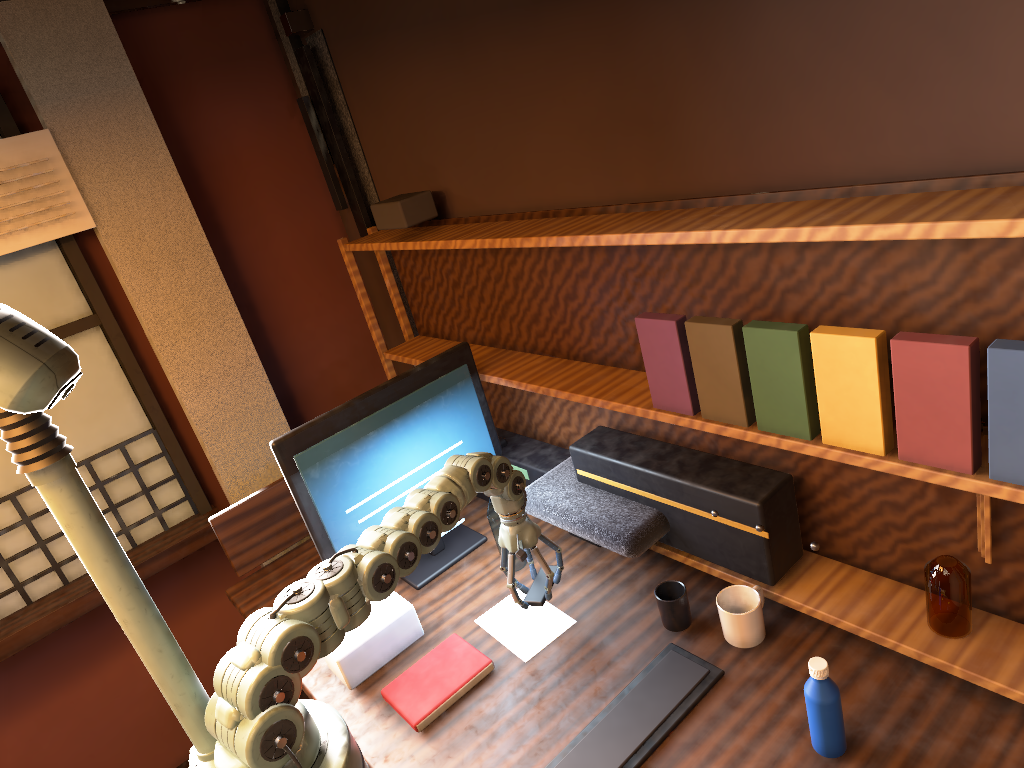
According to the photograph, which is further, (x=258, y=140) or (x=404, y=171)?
(x=258, y=140)

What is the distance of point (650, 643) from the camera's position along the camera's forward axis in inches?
60.84

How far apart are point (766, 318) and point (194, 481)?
6.400 feet

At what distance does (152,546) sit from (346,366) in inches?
37.05

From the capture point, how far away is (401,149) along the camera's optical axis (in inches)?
86.21

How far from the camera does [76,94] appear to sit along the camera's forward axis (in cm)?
198.6

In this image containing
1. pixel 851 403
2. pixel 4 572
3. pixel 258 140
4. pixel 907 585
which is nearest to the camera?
pixel 851 403

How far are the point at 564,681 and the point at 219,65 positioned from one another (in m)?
2.216

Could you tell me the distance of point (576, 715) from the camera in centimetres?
142.5

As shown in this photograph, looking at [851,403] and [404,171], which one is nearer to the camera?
[851,403]

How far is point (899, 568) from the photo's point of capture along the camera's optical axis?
1.443m

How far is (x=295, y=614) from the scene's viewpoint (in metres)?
1.078

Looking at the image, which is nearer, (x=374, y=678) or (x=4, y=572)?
(x=374, y=678)

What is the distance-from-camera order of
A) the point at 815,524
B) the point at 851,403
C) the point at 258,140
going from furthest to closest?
the point at 258,140
the point at 815,524
the point at 851,403

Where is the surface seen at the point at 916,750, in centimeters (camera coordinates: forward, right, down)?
(117.6, 67.6, 61.3)

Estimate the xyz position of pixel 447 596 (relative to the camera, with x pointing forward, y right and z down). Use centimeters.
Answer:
(188.7, -17.3, 57.0)

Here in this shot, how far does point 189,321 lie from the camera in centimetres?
225.3

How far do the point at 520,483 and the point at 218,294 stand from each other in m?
1.372

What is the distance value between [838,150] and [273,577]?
6.341 feet

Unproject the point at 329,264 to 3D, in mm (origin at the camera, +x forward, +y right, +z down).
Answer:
(2715, -705, -461)

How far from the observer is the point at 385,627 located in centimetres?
169.0

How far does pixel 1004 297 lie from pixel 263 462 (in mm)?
2177

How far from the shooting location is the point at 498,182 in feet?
6.243
